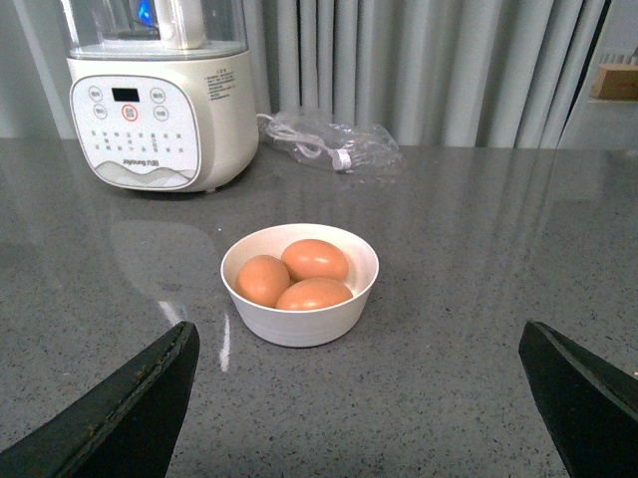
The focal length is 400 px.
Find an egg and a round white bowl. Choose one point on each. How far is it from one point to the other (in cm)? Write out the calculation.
Egg: at (320, 293), depth ~ 27.7 cm
Round white bowl: at (282, 328), depth ~ 27.1 cm
Gap across the image ~ 3.5 cm
Depth gap = 27.7 - 27.1 = 0.6 cm
Distance = sqrt(gap across the image**2 + depth gap**2) = sqrt(3.5**2 + 0.6**2) = 3.6 cm
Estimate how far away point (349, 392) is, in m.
0.256
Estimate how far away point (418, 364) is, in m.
0.276
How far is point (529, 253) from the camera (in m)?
0.401
